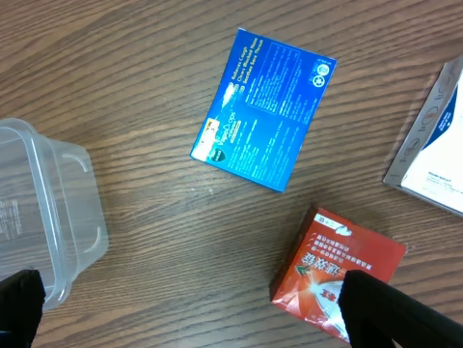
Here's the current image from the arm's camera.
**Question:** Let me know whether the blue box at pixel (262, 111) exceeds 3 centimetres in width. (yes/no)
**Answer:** Yes.

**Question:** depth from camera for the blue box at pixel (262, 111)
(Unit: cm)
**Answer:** Estimated at 25.1 centimetres.

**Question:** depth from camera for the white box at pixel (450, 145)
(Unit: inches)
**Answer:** Somewhere near 8.7 inches.

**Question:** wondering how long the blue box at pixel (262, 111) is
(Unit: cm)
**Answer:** 11.1 centimetres, roughly.

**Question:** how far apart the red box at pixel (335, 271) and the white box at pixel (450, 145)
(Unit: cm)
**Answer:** It's about 12.2 centimetres.

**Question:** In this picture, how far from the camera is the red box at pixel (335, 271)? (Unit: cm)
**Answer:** Looks like 24.1 centimetres.

